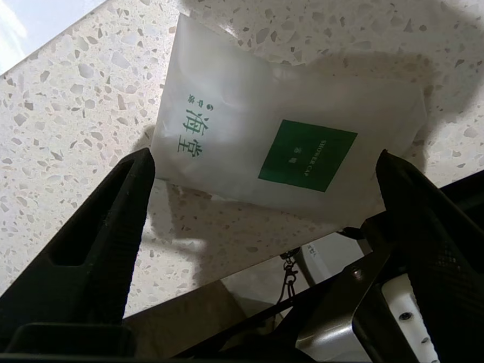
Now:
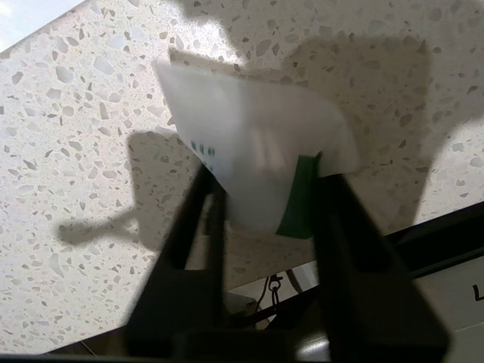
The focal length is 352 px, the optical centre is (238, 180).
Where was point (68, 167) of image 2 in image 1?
[91, 157]
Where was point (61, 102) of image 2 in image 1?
[83, 96]
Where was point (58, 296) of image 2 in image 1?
hidden
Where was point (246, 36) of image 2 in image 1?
[246, 26]
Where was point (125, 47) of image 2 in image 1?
[139, 43]
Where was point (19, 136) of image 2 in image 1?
[46, 130]
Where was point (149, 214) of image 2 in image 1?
[166, 198]
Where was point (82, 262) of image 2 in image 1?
hidden
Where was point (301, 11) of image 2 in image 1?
[295, 0]
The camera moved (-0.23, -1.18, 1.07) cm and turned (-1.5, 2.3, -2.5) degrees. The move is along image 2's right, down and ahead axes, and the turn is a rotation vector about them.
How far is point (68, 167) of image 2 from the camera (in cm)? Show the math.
Match in image 1: (91, 157)
Lens distortion: small
With the camera's turn undone = (91, 157) rotated by (1.5, -2.3, 2.5) degrees = (75, 140)
Parallax in y = 140 − 167 = -27 px
Pixels from centre = 140 − 180 = -40 px
Depth = (focal length × move down − pixels from centre × move ahead) ÷ parallax = (352 × (-1.18) − (-40) × 1.07) ÷ (-27) = (-415.36 − (-42.8)) ÷ (-27) = -372.56 ÷ (-27) = 13.8 cm
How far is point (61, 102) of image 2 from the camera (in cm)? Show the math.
Match in image 1: (83, 96)
Lens distortion: small
With the camera's turn undone = (83, 96) rotated by (1.5, -2.3, 2.5) degrees = (69, 77)
Parallax in y = 77 − 102 = -25 px
Pixels from centre = 77 − 180 = -103 px
Depth = (focal length × move down − pixels from centre × move ahead) ÷ parallax = (352 × (-1.18) − (-103) × 1.07) ÷ (-25) = (-415.36 − (-110.21)) ÷ (-25) = -305.15 ÷ (-25) = 12.2 cm
